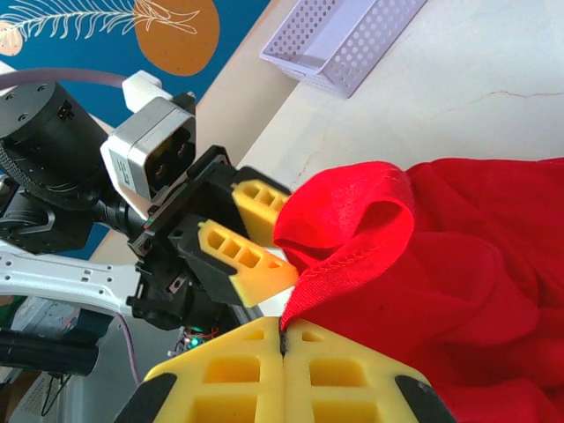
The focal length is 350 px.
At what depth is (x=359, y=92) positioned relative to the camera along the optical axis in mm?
574

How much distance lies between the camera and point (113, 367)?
732mm

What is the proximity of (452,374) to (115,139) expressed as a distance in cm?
26.9

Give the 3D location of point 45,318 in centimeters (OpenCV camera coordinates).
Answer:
(-52.3, 23.8, 76.2)

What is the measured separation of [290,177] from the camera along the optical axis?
60.1 cm

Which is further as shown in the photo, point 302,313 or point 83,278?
point 83,278

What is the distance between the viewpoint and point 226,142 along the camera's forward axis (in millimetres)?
776

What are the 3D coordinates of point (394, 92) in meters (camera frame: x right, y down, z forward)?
(0.170, -0.177, 0.515)

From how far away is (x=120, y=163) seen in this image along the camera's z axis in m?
0.17

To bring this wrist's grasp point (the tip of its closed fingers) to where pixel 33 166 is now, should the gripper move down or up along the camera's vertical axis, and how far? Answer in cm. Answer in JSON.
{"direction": "up", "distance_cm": 6.2}

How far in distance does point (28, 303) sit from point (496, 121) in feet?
3.11

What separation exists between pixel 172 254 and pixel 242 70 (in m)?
0.60

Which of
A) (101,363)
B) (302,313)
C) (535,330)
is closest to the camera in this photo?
(302,313)

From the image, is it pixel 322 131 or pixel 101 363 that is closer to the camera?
pixel 322 131

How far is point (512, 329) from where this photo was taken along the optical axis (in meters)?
0.23

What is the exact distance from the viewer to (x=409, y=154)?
44.7cm

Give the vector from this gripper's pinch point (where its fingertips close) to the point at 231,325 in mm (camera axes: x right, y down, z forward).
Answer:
(-77, 142, 439)

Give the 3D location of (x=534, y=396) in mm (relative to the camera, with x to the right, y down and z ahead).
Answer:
(162, 118, 219)

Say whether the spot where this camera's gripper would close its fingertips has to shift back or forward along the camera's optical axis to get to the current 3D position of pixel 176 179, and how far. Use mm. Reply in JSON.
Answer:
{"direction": "forward", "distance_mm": 119}

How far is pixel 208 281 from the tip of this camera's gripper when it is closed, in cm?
12.2

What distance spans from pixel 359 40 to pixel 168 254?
1.548 ft

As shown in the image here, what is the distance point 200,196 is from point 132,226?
0.06 m

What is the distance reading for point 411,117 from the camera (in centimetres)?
47.3

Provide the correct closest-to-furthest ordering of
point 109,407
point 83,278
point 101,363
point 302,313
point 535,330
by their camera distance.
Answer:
point 302,313
point 535,330
point 83,278
point 109,407
point 101,363

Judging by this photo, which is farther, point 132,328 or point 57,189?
point 132,328

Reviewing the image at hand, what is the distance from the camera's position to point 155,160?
17.3 centimetres

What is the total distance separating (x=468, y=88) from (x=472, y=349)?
327 millimetres
